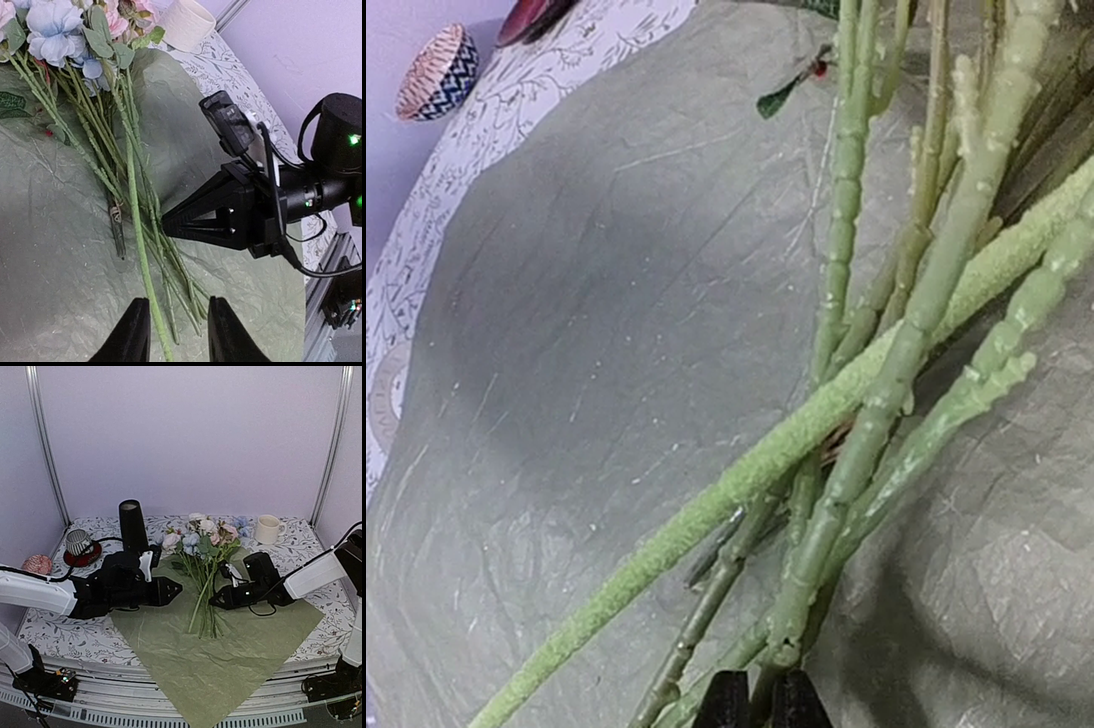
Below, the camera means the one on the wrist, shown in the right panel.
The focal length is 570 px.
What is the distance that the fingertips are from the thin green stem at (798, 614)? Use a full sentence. The Euclidean distance from the gripper fingertips to the thin green stem at (798, 614) is 1.9 centimeters.
